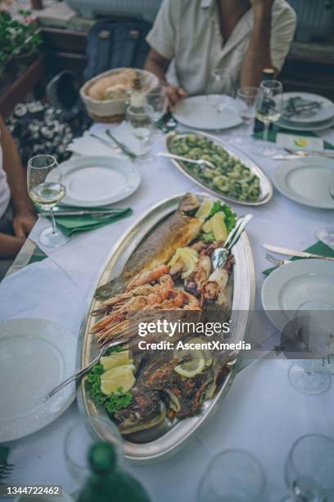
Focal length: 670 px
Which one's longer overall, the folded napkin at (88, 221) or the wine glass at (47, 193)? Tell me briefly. Larger one: the wine glass.
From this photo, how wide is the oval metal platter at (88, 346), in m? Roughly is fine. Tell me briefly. 0.3 m or so.
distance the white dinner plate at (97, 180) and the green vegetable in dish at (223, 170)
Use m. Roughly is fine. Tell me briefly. About 0.3 m.
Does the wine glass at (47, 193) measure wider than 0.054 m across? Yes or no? Yes.
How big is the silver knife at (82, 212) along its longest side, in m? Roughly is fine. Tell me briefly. Probably 0.2 m.
